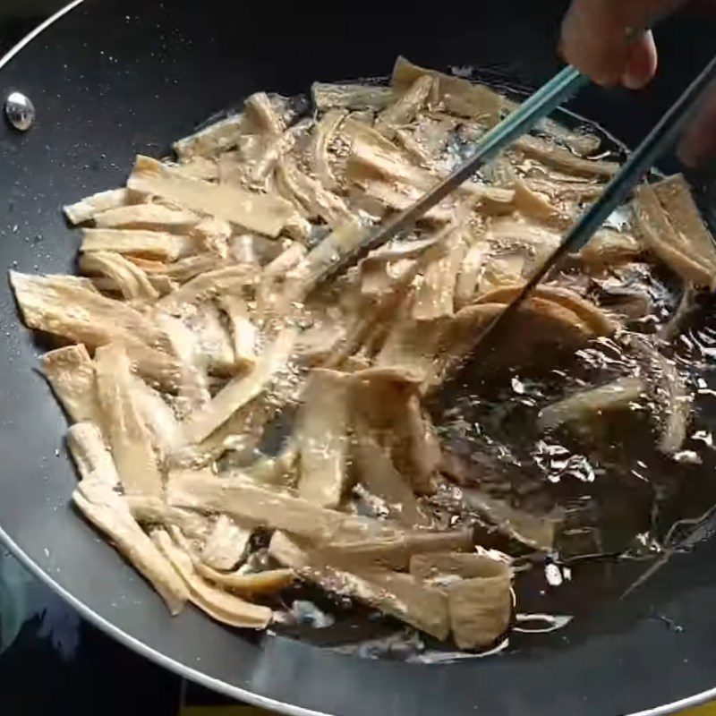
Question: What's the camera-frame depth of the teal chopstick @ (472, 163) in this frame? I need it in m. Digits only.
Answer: 0.671

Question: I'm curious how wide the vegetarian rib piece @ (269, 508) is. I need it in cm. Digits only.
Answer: 1.4

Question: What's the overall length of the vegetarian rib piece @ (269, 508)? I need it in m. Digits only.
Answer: 0.087

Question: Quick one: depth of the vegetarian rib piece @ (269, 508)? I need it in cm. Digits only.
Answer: 61.1

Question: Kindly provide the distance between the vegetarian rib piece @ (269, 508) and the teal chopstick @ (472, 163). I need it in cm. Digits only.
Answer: 16.8

